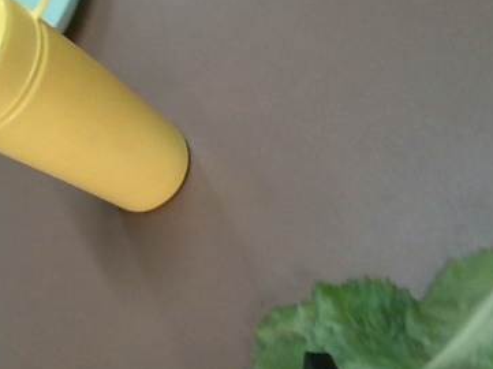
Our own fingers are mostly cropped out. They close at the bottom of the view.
Give the horizontal offset in the image from the fingertips to the leaf. Use centimetres.
=> right 12.1
How much reach is still needed along the approach axis to get level with the leaf? Use centimetres. Digits only.
=> 5.9
